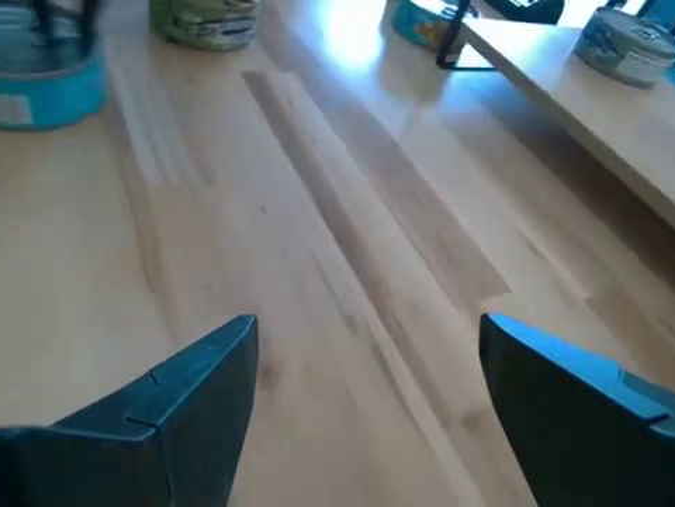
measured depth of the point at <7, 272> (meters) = 0.185
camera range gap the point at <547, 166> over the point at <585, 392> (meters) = 0.295
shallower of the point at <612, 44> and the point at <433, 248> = point at <433, 248>
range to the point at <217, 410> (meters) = 0.078
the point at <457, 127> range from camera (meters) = 0.369
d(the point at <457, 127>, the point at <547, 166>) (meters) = 0.078
